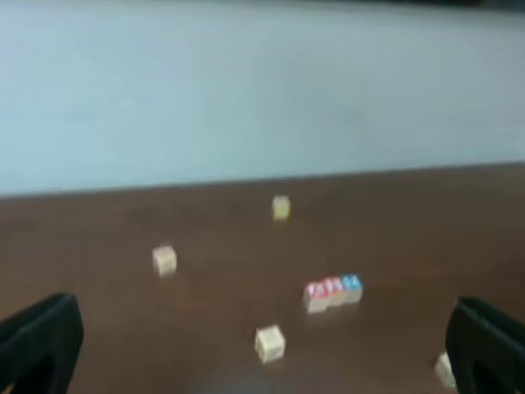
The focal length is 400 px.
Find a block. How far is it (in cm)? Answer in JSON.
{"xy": [271, 340], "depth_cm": 52.5}
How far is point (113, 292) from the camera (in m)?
0.609
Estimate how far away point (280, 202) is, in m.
0.797
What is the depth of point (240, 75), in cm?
81.8
